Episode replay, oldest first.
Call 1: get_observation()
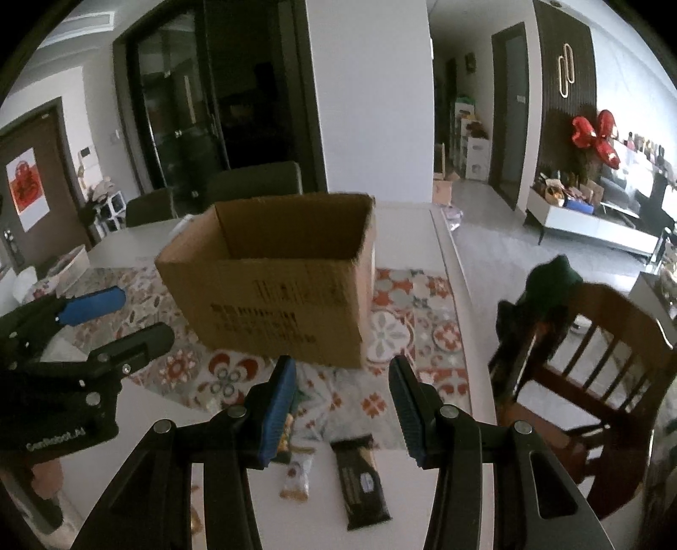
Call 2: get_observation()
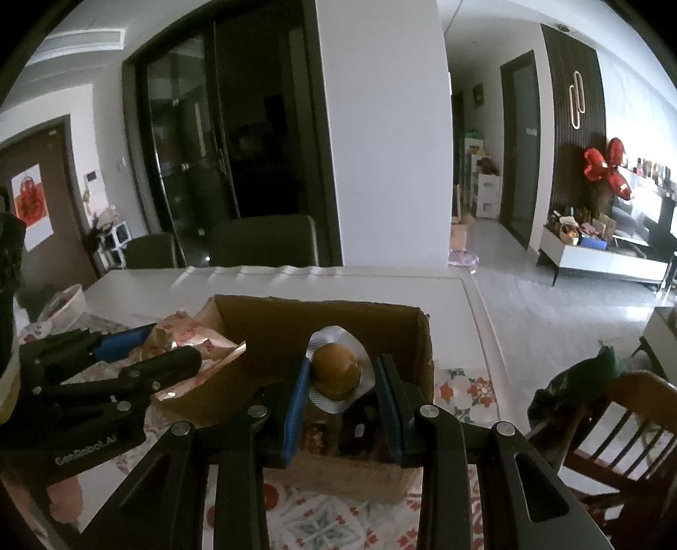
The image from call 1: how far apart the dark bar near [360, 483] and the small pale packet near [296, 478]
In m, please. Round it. 0.06 m
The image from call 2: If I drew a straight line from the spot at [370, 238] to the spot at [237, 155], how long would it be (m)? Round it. 0.97 m
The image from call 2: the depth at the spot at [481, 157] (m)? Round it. 2.85 m
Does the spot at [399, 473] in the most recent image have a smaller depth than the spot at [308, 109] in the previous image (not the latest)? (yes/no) Yes
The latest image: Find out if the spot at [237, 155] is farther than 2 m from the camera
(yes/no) No
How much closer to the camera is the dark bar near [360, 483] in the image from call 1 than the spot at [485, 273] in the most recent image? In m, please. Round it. 1.73 m
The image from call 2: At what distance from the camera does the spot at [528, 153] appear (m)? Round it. 1.98 m
